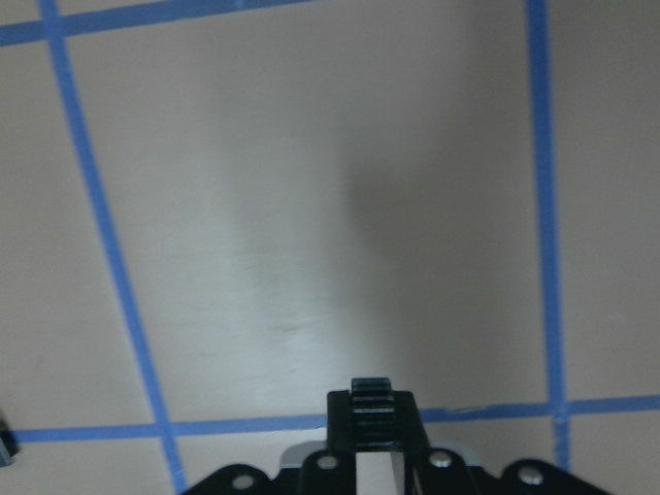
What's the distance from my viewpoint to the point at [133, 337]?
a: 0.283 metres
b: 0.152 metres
a
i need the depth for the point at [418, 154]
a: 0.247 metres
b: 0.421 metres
a
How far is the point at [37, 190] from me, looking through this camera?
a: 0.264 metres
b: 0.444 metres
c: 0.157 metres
a
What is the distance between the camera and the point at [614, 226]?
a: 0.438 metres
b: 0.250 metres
b
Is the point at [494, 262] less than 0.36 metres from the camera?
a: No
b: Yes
b
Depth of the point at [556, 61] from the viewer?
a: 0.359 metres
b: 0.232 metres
b
